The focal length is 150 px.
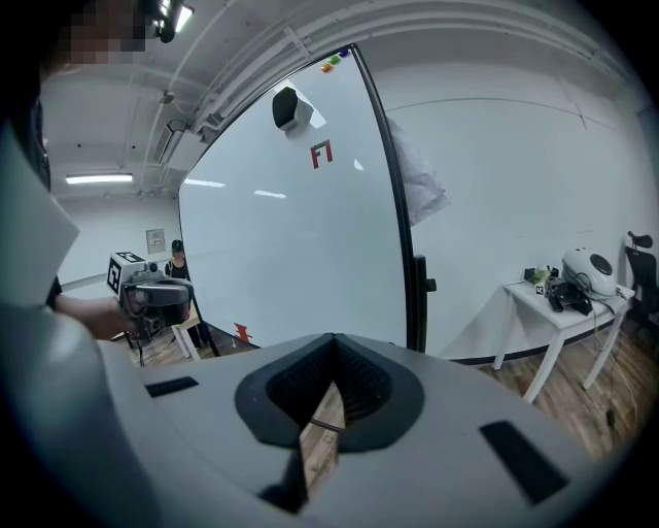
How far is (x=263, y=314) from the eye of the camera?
0.487 metres

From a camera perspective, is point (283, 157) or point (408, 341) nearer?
point (408, 341)

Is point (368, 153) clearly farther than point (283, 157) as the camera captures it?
No

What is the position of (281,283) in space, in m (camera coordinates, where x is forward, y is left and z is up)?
(0.419, 0.143, -0.061)

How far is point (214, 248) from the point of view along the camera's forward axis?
56.0 centimetres

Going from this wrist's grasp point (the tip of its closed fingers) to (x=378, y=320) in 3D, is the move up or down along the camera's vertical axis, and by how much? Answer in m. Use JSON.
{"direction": "down", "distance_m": 0.075}

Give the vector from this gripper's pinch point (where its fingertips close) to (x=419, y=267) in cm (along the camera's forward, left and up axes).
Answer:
(14.8, -16.1, 4.2)

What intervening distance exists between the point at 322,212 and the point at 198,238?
0.717 m

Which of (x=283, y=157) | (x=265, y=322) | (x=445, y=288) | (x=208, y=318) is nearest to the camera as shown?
(x=283, y=157)

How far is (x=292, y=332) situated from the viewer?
438mm

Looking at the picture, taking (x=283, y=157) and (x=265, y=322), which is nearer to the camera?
(x=283, y=157)

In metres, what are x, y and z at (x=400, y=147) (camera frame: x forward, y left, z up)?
(0.251, -0.131, 0.222)

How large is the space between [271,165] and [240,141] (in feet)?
0.697

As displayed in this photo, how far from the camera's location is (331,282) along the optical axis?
352 millimetres

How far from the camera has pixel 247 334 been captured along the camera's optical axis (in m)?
0.567

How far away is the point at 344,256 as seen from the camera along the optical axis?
328 millimetres

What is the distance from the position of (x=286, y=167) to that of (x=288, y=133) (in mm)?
96

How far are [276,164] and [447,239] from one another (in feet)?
2.172

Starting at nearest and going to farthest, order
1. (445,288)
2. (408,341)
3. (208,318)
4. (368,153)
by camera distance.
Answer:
(368,153)
(408,341)
(445,288)
(208,318)

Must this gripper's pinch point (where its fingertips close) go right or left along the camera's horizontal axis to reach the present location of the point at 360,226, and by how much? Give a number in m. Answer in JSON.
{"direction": "right", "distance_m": 0.063}

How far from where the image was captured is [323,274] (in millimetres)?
356

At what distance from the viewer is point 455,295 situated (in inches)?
22.51

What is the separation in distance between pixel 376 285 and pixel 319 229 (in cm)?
17.1

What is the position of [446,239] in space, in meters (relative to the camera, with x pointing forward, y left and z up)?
(0.546, -0.460, 0.087)

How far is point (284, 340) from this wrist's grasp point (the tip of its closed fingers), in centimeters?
44.0

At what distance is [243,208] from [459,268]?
84.9 centimetres

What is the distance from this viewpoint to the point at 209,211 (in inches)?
21.37
